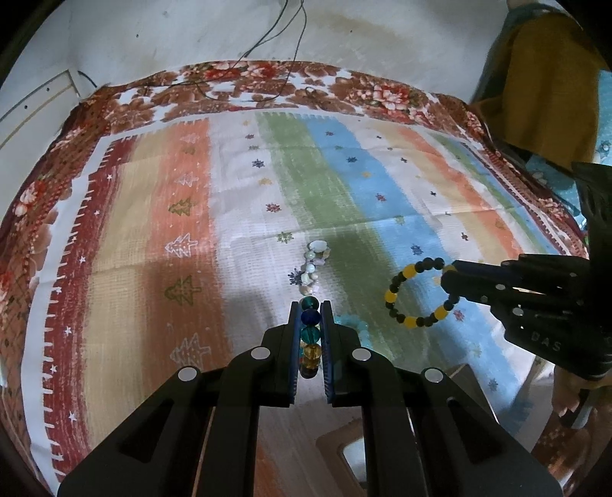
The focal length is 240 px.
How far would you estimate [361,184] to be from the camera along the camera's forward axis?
1.338ft

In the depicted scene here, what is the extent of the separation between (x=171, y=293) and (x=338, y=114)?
64.7 cm

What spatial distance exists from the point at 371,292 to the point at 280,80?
0.813 m

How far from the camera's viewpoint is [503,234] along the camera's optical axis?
16.75 inches

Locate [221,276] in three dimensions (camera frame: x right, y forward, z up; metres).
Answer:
(-0.099, 0.250, -0.027)

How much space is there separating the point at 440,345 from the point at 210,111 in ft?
2.292

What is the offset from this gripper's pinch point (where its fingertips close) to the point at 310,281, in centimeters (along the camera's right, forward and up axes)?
(0.1, 14.0, 0.2)

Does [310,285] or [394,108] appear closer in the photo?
[310,285]

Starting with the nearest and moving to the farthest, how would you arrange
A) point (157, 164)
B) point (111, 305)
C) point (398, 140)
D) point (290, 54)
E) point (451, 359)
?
point (111, 305) < point (451, 359) < point (157, 164) < point (398, 140) < point (290, 54)

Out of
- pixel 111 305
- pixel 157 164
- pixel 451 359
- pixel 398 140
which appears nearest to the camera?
pixel 111 305

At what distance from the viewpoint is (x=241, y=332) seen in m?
0.217

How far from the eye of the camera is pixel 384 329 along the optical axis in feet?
0.817

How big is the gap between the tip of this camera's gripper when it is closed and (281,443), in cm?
13.8

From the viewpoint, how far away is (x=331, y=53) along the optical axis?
73.8cm

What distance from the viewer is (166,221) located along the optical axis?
27.9cm

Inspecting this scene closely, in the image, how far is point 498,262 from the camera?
361 millimetres

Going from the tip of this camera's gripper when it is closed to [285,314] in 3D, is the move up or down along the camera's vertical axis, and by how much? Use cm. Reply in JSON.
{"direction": "down", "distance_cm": 3.0}

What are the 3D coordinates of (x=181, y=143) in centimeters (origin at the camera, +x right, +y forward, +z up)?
(-26.4, 39.5, 22.5)

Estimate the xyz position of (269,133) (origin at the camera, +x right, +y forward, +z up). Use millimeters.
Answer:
(-90, 464, 261)

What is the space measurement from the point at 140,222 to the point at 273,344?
30.0 centimetres

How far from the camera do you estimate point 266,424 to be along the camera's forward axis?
16.4cm

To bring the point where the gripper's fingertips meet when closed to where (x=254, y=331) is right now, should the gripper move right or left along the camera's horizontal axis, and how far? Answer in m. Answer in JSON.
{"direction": "left", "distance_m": 0.055}

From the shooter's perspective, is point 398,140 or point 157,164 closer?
point 157,164

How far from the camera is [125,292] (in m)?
0.208

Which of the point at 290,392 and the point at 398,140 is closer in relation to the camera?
the point at 290,392

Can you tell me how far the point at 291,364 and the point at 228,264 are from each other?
0.207 meters

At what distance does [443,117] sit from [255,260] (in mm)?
1126
